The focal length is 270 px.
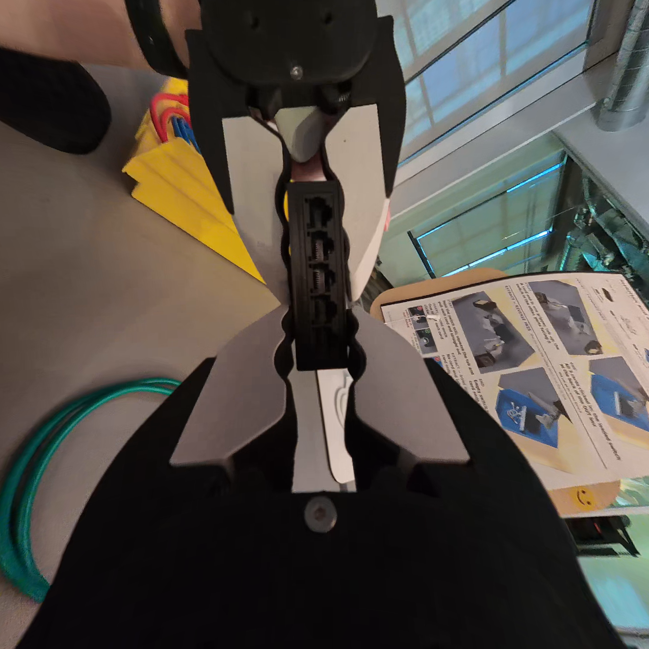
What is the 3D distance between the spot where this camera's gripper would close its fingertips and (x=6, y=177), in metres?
0.275

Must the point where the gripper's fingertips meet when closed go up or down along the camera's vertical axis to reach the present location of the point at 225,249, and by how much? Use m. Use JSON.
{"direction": "up", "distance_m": 0.096}

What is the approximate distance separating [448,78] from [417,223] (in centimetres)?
136.9

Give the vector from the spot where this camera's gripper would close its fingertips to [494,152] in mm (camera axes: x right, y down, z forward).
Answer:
(1758, -1775, 2677)

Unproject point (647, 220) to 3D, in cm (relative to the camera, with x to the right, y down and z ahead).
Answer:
(249.4, -80.2, 210.1)

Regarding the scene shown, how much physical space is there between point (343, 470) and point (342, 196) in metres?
0.434

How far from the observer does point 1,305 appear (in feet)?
0.600

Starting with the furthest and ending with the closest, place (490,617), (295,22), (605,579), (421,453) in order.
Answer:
(605,579) → (295,22) → (421,453) → (490,617)

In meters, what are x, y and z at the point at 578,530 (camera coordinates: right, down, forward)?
(3.832, 3.112, 4.113)

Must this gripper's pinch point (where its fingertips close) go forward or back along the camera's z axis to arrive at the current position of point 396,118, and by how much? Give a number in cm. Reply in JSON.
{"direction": "back", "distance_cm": 1.9}

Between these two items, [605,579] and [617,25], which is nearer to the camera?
[617,25]

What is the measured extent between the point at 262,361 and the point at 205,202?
0.925 feet

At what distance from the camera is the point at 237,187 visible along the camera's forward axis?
0.423ft

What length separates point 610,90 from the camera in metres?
2.230

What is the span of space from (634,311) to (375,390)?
595mm

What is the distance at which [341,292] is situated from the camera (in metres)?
0.122

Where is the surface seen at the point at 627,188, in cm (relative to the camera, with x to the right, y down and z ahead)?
(248.2, -111.3, 223.3)

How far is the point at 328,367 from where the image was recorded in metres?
0.125

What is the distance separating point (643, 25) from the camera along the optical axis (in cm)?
181.4

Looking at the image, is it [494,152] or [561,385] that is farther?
[494,152]

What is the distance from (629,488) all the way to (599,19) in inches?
194.96

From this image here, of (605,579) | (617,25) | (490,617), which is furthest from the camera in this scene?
(605,579)

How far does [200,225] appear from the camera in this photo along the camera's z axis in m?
0.334

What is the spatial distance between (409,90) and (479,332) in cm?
312.9

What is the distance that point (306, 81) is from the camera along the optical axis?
0.118m

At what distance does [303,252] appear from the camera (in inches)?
4.73
